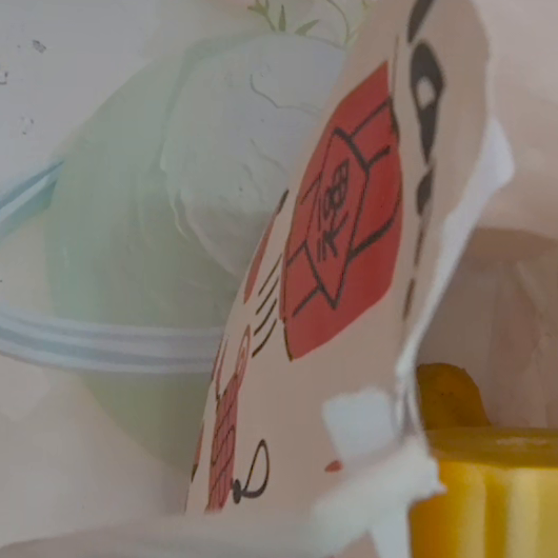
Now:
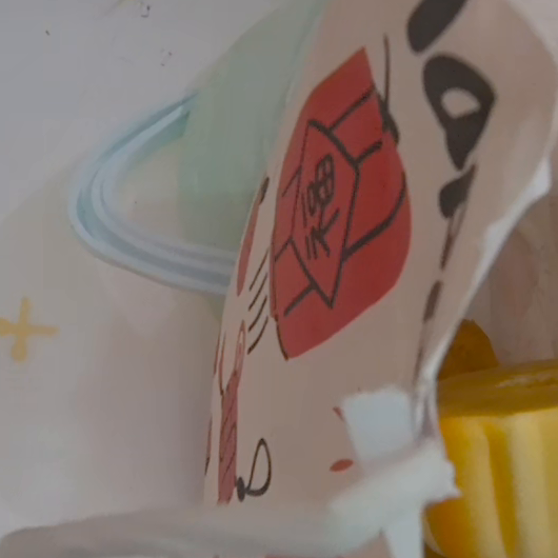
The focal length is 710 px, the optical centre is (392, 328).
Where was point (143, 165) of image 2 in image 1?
[7, 241]
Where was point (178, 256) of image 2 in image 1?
[49, 334]
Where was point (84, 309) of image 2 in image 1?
out of view
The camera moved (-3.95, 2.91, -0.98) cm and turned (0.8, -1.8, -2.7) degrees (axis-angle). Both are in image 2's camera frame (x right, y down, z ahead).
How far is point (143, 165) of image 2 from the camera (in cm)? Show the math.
Same point in image 1: (7, 241)
Lens distortion: small, but non-square pixels can throw off triangulation
Depth by eye: about 30.3 cm
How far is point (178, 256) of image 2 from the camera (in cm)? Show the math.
Same point in image 1: (49, 334)
Lens distortion: small
Corrected for the turn = (49, 334) rotated by (-0.8, 1.8, 2.7) degrees = (76, 328)
Parallax in x = 76 - 178 = -102 px
Pixels from centre = 76 - 392 = -316 px
Depth = (focal length * move right - pixels from centre * move ahead) / parallax = (710 * (-3.95) - (-316) * (-0.98)) / (-102) = (-2804.5 - 309.68) / (-102) = -3114.18 / (-102) = 30.5 cm
